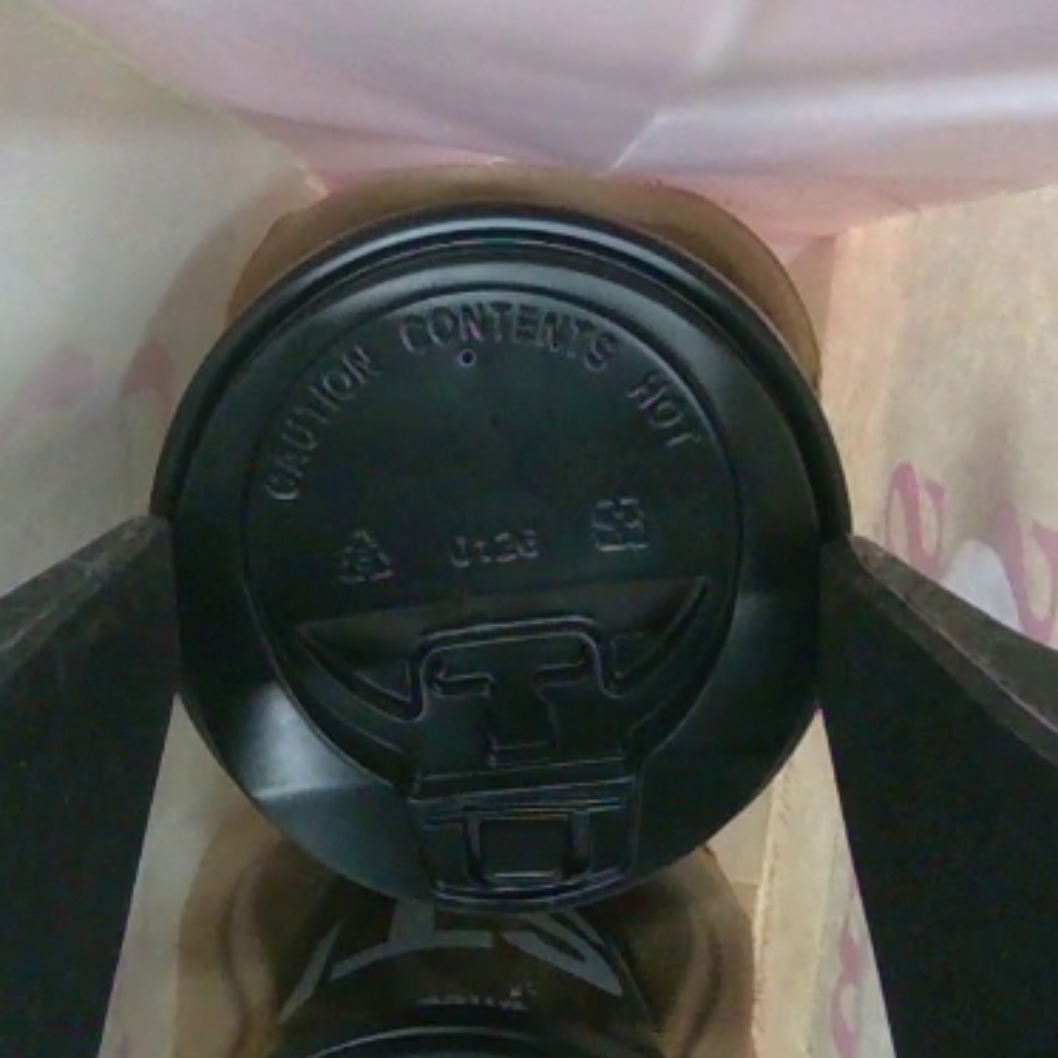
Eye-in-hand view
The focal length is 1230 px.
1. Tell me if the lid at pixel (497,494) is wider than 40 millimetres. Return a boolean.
True
